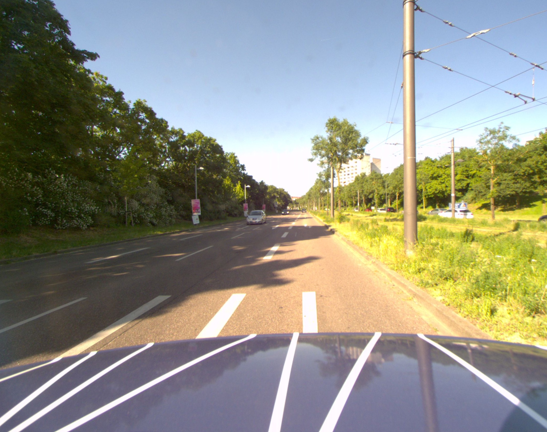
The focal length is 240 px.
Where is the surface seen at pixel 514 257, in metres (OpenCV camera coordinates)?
(5.62, 0.95, 5.10)

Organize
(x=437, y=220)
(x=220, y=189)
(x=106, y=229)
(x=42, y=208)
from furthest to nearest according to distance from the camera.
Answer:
(x=220, y=189), (x=437, y=220), (x=106, y=229), (x=42, y=208)

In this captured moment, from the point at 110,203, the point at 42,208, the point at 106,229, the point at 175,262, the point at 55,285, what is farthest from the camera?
the point at 110,203

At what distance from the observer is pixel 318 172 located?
3159cm

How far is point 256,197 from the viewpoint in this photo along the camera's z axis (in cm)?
6155

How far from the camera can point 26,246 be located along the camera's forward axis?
1253cm

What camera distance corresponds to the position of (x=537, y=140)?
32632 mm

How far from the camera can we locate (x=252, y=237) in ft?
50.3

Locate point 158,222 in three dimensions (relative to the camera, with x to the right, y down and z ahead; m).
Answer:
(-10.05, 0.54, 22.79)

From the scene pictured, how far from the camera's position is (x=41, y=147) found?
36.1ft

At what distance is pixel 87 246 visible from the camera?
1281 centimetres

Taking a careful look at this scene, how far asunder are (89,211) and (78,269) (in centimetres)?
1013

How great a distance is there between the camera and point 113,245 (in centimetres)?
1390

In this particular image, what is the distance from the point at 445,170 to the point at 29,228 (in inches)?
2246

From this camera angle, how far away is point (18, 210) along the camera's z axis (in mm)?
14083

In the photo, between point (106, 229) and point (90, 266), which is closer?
point (90, 266)

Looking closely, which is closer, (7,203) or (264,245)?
(264,245)

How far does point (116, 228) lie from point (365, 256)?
734 inches

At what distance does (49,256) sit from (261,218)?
717 inches

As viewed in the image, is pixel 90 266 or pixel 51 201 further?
pixel 51 201

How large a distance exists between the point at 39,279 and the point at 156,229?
45.4 ft

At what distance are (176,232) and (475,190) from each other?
137 ft

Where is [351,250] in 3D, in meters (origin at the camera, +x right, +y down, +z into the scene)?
(2.97, 1.31, 8.83)
